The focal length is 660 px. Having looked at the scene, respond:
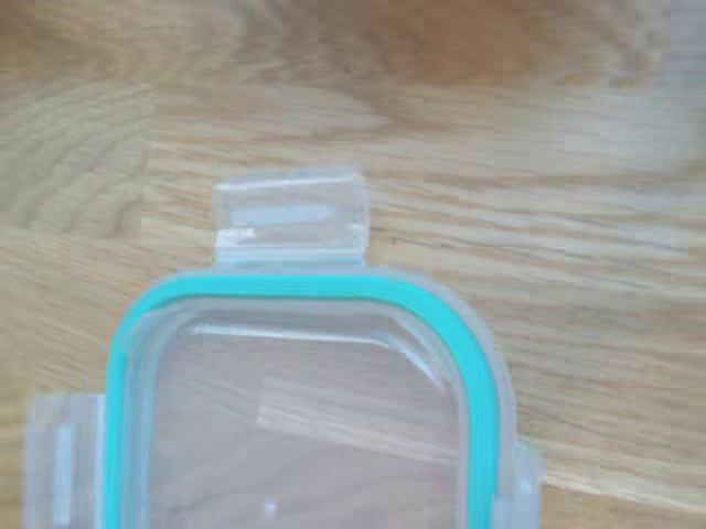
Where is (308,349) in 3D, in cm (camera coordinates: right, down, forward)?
(-1.6, 2.4, 19.4)

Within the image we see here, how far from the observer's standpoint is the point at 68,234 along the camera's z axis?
223mm

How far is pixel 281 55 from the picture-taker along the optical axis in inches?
7.94

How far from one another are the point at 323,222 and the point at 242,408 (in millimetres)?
61

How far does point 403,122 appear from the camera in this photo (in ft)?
0.618

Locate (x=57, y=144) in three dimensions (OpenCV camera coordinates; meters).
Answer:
(-0.103, -0.042, 0.226)

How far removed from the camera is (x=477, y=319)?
0.589ft

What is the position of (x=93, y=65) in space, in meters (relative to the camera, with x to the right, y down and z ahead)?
(-0.090, -0.068, 0.223)

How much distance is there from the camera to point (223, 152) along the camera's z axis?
0.206 m

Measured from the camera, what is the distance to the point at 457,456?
18.0 cm

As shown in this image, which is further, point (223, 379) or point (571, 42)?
point (223, 379)

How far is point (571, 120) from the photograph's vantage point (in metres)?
0.174

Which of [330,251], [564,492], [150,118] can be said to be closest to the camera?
[564,492]

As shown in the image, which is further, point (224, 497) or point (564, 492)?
point (224, 497)

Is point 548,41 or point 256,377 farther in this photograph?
point 256,377

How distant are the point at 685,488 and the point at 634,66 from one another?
106mm

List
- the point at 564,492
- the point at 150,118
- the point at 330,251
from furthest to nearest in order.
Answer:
the point at 150,118
the point at 330,251
the point at 564,492

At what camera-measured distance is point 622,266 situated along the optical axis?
0.554ft

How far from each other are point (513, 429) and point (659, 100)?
0.301 feet

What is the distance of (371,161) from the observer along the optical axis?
0.191 meters

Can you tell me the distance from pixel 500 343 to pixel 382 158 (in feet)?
0.203

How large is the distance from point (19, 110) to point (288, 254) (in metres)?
0.116

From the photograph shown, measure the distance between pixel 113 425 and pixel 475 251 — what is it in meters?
0.125
